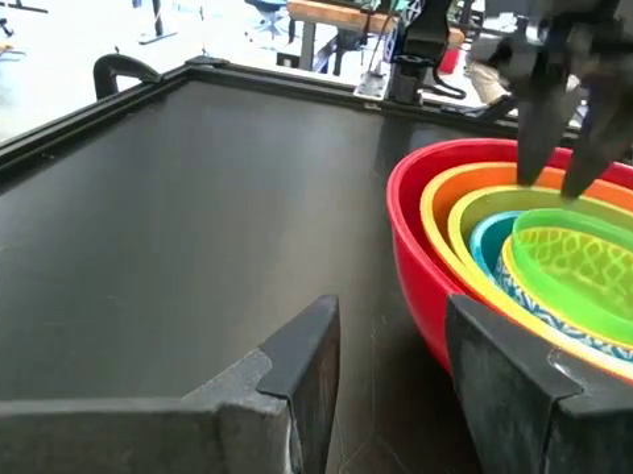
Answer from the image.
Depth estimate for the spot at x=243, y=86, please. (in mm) I'd estimate 760 mm.
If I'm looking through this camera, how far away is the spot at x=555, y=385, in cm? Around 5.8 cm.
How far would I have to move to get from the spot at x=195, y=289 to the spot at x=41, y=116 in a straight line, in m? Approximately 2.760 m.
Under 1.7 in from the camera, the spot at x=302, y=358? no
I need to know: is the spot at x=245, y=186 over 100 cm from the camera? no
